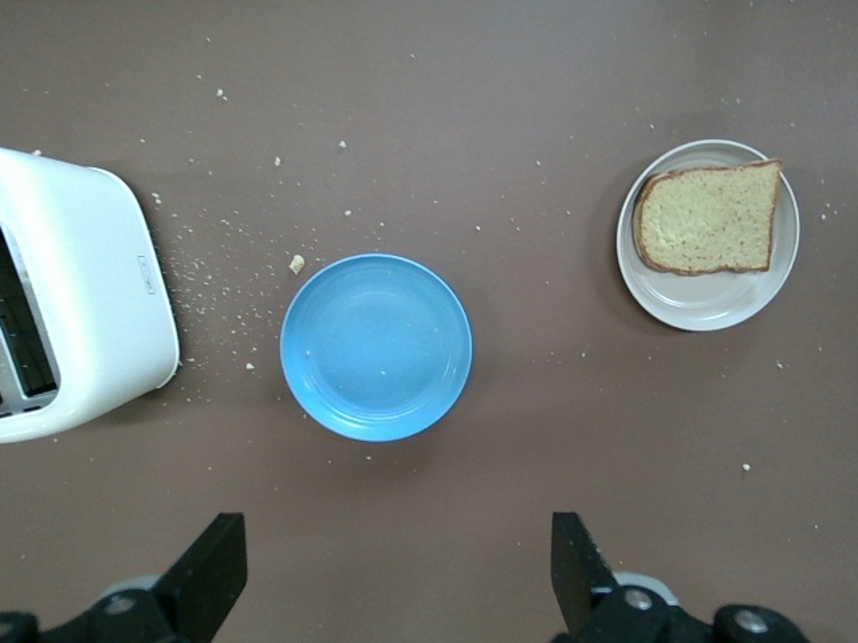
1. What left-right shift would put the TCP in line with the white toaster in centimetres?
26.3 left
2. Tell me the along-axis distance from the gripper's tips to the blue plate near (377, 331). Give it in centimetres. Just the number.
39.4
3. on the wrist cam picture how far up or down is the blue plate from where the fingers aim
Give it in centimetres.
2.3 up
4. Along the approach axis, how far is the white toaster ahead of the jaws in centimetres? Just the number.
24.6
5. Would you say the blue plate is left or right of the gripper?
left
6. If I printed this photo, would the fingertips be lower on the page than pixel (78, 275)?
yes
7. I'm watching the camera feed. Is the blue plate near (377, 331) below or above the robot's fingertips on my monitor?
above
